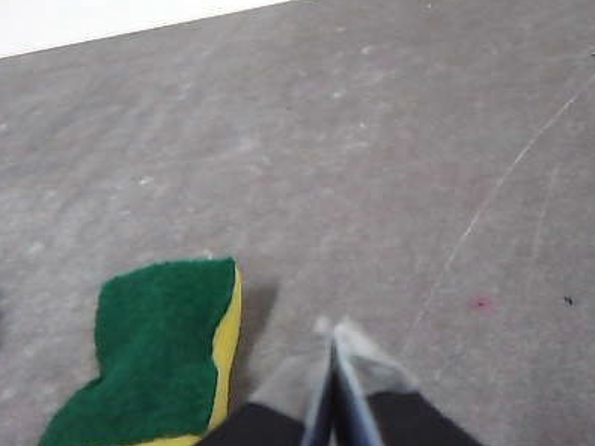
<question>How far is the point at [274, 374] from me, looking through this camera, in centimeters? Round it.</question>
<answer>That's 11 cm.</answer>
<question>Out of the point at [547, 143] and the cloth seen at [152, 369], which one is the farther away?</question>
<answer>It's the point at [547, 143].</answer>
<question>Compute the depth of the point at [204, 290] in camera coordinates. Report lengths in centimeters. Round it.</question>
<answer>About 31 cm from the camera.</answer>
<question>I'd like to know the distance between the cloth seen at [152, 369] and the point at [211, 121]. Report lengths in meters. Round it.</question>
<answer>Best guess: 0.31 m.</answer>
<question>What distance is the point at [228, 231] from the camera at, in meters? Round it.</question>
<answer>I'd say 0.41 m.</answer>
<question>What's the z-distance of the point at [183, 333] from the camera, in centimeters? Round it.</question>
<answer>The point at [183, 333] sits about 29 cm away.</answer>
